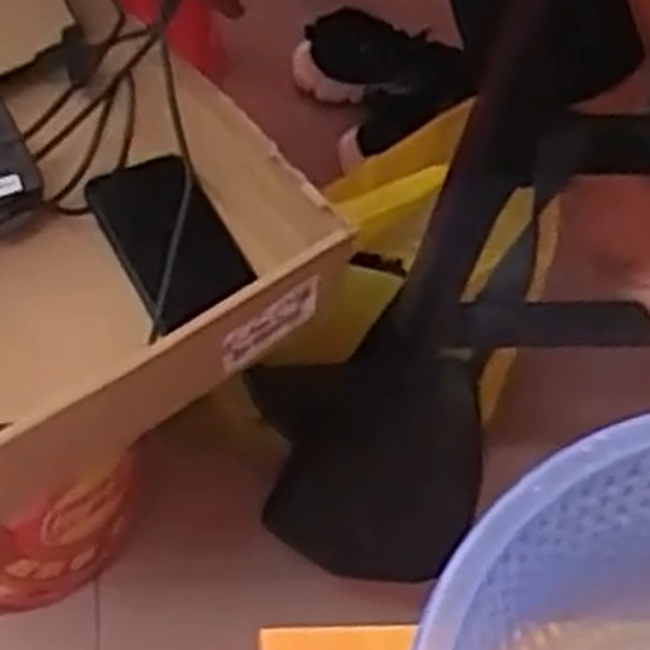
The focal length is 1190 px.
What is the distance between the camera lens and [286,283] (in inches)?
28.21

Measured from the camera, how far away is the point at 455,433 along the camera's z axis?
32.34 inches

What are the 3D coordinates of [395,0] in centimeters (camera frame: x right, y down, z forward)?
(9.1, -42.5, 163.3)

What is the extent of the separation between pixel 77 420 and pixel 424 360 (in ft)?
0.930

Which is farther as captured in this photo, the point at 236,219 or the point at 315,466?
the point at 315,466

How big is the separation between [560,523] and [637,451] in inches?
1.59

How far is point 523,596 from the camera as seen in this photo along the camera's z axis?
488 millimetres

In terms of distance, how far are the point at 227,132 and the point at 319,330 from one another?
0.210 m

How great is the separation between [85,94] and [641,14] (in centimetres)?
36.5

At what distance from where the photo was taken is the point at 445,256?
32.96 inches

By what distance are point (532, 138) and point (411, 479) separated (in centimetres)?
25.3

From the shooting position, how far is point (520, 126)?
2.512 feet

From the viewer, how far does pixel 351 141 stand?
1.365m

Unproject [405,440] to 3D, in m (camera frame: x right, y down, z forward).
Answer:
(0.058, 0.084, 0.860)

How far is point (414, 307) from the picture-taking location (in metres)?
0.846

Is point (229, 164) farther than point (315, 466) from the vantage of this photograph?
No

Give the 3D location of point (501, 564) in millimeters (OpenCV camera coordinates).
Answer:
(66, 91, 447)

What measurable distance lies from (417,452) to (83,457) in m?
0.265

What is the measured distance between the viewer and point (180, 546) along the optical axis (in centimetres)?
101.6

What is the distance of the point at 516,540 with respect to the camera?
1.482 ft
